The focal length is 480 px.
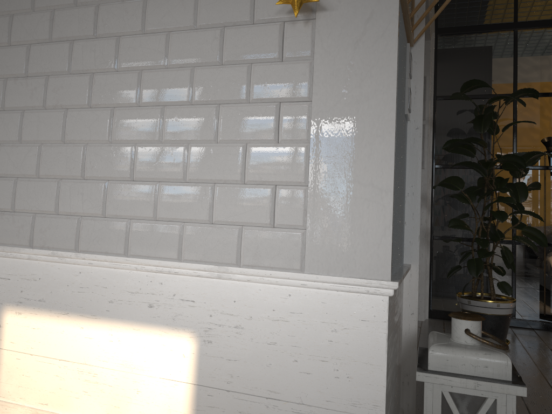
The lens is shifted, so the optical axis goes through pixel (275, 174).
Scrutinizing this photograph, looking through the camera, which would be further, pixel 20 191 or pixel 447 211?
pixel 447 211

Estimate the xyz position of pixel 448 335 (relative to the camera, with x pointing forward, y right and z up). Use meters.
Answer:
(1.54, 0.56, -0.52)

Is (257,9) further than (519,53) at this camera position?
No

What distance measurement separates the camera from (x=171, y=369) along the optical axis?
1.42 m

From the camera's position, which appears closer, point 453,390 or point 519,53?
point 453,390

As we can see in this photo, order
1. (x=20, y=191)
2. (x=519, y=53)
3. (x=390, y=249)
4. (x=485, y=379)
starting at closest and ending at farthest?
(x=390, y=249)
(x=485, y=379)
(x=20, y=191)
(x=519, y=53)

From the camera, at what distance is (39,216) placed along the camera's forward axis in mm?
1611

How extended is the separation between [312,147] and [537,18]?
3336mm

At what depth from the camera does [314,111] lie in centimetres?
134

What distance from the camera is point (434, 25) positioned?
3.82 metres

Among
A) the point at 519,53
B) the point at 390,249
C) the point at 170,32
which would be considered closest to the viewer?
the point at 390,249

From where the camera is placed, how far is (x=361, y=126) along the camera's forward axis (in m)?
1.29

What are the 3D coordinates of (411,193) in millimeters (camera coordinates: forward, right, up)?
(1791, 507, -71)

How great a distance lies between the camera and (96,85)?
1.59 metres

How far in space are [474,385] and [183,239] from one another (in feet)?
3.02

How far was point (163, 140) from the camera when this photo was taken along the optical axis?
1.49 m

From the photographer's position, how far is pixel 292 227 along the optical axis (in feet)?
4.36

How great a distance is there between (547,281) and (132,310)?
10.7 ft

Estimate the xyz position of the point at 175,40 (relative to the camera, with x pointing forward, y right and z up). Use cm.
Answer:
(150, -32, 42)

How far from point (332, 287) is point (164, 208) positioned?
56 centimetres

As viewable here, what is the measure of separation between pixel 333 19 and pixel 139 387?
1235 millimetres

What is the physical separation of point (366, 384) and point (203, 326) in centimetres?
49

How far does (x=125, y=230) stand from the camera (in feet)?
4.90
